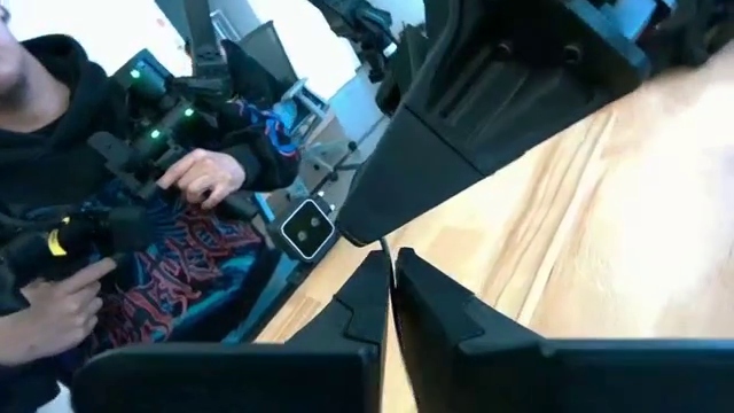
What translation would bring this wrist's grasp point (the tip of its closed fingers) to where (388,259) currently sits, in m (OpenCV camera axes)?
(-0.004, -0.005, -0.012)

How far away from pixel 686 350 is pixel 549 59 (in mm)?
78

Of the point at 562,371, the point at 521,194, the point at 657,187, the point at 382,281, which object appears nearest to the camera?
the point at 562,371

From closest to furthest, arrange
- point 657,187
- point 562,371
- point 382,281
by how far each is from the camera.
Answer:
point 562,371 → point 382,281 → point 657,187

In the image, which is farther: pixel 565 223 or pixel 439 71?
pixel 565 223

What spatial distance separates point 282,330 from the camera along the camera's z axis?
0.280 m

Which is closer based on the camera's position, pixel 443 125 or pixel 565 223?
pixel 443 125

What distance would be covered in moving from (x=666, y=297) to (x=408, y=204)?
14.8cm

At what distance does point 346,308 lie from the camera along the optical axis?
7.0cm

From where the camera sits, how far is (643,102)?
0.889ft

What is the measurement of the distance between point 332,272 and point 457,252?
0.108 m

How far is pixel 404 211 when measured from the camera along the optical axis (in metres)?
0.105

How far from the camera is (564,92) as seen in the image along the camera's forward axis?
9.5 centimetres

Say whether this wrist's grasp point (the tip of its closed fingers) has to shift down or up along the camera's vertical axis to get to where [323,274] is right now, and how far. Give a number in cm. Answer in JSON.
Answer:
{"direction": "down", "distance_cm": 3.8}

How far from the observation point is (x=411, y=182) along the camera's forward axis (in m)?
0.103

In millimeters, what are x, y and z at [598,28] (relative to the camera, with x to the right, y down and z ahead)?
(53, -41, 84)

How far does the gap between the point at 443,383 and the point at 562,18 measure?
0.084 meters

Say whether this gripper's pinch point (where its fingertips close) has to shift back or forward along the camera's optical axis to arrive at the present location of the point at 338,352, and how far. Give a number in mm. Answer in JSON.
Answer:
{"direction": "back", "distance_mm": 74}

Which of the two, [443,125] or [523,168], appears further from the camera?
[523,168]

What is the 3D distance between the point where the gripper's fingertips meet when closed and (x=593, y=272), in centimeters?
14.2

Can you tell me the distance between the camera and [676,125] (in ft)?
0.788

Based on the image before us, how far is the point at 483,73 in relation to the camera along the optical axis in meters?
0.097

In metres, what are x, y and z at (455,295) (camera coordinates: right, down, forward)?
(0.019, 0.018, 0.075)

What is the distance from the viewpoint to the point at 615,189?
22.8 cm

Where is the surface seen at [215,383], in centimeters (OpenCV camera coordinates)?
(-1.4, 1.7, 3.5)

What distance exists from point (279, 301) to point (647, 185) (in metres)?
0.273
